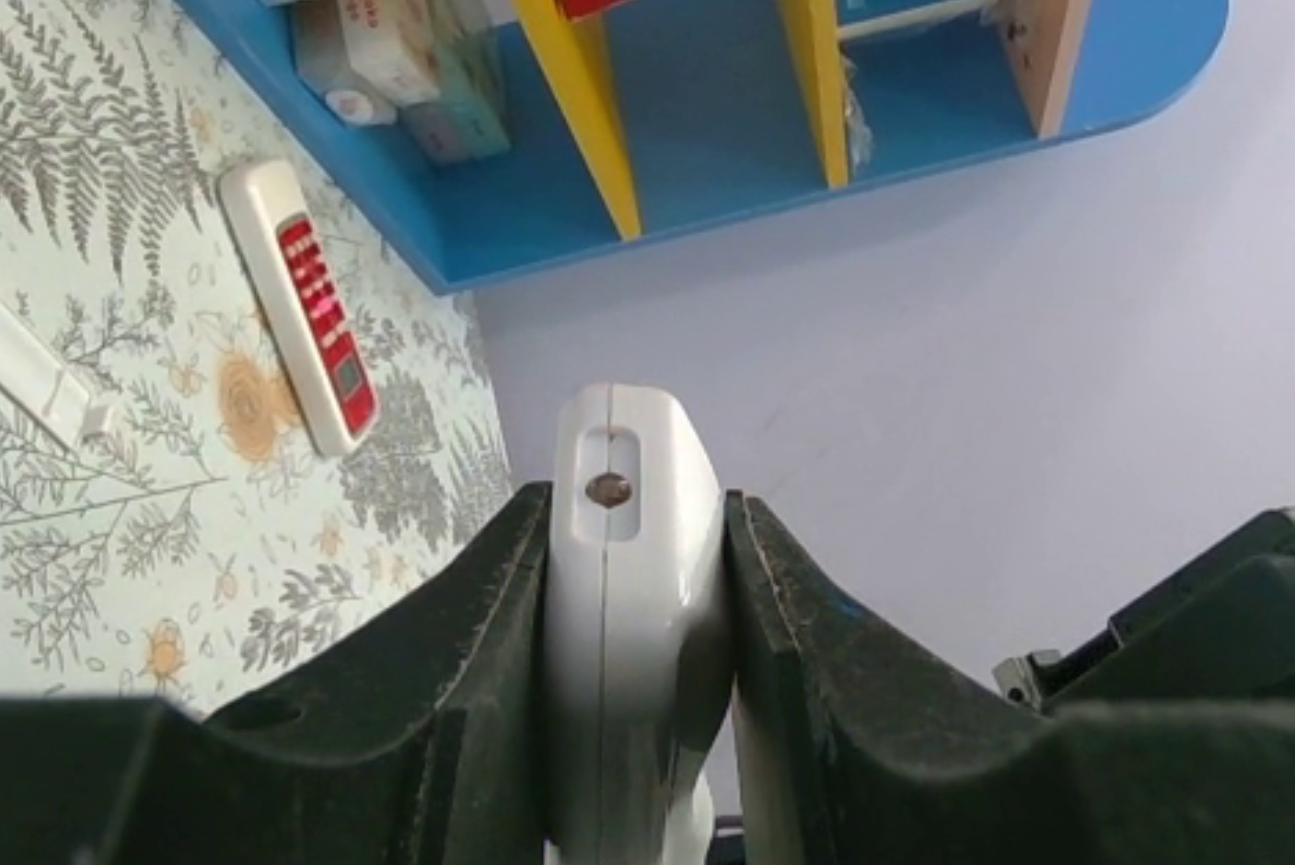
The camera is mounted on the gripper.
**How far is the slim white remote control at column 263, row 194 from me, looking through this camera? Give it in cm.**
Its depth is about 45.9 centimeters.

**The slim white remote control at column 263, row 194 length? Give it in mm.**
It measures roughly 130 millimeters.

